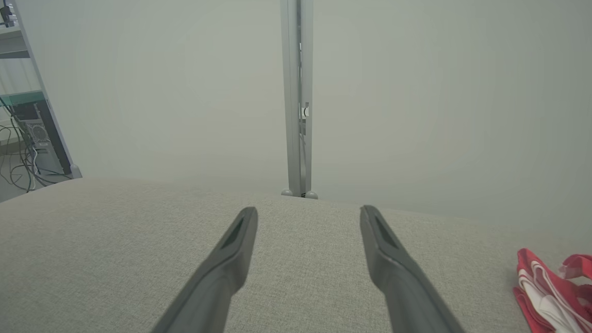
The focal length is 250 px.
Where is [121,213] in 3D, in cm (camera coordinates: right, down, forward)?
(-27.9, 7.5, 41.2)

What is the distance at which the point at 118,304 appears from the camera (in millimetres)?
245

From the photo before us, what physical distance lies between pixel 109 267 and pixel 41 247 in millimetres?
130

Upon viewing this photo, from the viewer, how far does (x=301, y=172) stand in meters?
0.751

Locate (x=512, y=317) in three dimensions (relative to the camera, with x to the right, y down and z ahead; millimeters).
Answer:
(198, 139, 217)

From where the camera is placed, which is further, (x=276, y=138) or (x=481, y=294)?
(x=276, y=138)

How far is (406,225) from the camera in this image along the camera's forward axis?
37.0 centimetres

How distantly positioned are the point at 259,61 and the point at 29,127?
1341mm

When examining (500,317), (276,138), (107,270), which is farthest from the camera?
(276,138)

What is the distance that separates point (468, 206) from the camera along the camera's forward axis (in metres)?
0.623

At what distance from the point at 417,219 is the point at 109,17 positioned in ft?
3.109

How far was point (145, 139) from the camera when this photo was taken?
87.0 centimetres

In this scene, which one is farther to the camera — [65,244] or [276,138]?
[276,138]

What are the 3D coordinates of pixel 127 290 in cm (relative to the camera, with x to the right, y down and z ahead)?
(-17.3, 12.7, 25.9)

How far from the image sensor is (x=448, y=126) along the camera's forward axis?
57.1 centimetres

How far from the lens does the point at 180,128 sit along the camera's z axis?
80.6 centimetres

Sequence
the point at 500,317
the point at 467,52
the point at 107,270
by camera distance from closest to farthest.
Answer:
the point at 500,317
the point at 107,270
the point at 467,52

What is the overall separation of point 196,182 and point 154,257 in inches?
23.56

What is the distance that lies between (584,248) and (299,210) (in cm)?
40.4

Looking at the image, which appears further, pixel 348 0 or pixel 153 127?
pixel 153 127

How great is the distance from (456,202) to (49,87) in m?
1.376

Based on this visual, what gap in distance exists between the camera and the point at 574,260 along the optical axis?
0.221 m

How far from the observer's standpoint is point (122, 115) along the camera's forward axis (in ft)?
2.813
